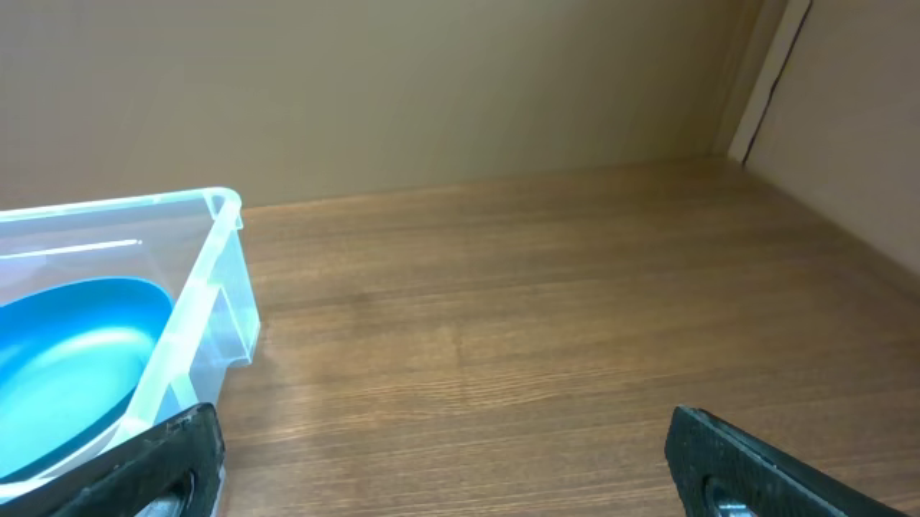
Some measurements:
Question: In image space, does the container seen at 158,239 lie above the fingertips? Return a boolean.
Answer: true

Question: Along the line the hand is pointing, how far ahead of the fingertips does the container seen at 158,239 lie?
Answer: about 312 mm

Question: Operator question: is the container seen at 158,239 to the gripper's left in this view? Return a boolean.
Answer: true

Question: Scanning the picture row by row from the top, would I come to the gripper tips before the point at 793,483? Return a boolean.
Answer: true

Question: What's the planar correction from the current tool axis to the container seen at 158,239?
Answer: left 269 mm, then down 87 mm

